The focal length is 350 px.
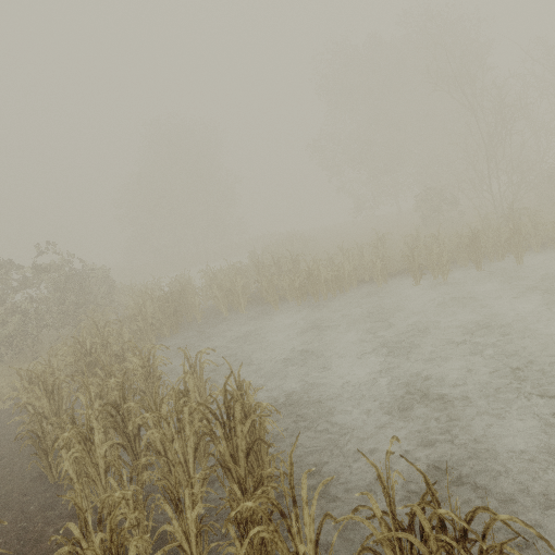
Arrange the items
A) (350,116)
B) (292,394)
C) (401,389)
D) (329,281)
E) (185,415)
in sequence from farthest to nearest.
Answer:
(350,116)
(329,281)
(292,394)
(401,389)
(185,415)

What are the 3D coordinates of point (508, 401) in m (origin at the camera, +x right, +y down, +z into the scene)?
(3.86, 2.04, 5.98)

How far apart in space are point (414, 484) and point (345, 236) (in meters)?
24.1

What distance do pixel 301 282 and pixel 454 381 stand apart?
7.89 meters

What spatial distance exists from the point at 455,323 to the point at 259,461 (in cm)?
672

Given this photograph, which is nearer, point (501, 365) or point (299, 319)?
point (501, 365)

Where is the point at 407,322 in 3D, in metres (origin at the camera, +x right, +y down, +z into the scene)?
(3.72, 1.26, 10.10)

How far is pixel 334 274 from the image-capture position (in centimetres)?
1389

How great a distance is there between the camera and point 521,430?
5.30 m

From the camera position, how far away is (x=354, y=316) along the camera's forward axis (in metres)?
11.6

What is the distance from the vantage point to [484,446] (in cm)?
517

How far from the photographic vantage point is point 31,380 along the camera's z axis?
8.22 metres

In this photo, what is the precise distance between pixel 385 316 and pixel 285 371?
3958 millimetres

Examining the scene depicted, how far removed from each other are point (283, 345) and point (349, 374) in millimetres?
2963

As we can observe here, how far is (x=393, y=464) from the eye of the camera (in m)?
5.26

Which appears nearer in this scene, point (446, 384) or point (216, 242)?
point (446, 384)

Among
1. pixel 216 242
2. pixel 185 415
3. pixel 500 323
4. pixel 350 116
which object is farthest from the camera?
pixel 216 242

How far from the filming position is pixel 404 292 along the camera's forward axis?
12769 mm

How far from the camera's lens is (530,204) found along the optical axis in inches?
926

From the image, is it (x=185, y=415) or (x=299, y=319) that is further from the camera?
(x=299, y=319)
